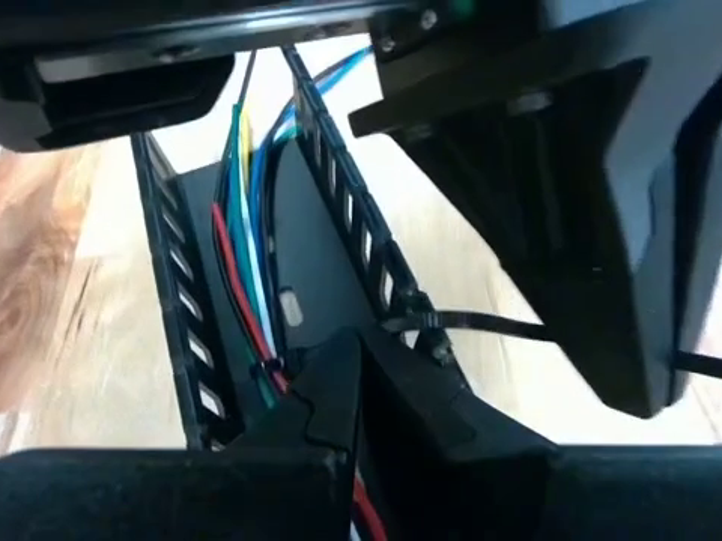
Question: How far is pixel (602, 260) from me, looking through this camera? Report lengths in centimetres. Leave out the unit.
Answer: 8.4

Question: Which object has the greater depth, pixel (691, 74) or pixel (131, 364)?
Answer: pixel (131, 364)

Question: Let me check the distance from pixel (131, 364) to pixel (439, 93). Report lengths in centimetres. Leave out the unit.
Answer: 11.7

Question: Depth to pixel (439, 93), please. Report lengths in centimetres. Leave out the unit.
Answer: 8.1

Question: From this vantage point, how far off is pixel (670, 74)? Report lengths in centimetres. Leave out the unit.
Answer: 6.6

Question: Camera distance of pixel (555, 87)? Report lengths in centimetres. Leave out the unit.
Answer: 7.1

